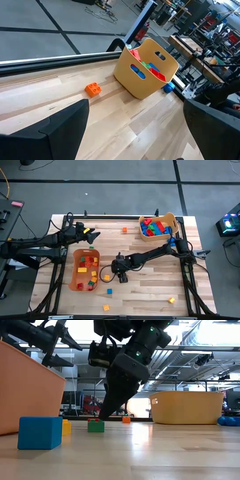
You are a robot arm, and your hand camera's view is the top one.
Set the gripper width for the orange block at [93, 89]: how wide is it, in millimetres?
~39 millimetres
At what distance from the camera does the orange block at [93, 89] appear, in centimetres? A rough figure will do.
~39 centimetres
